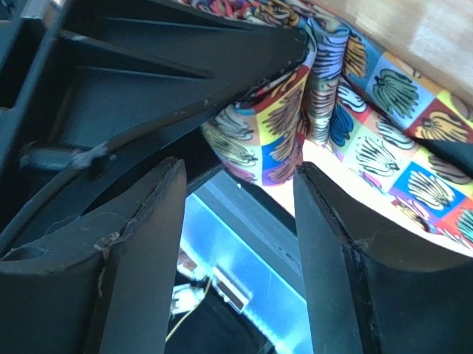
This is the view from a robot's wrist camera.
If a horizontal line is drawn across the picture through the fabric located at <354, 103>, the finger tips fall below it.
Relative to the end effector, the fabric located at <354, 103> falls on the right.
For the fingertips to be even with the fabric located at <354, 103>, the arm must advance 3 cm.
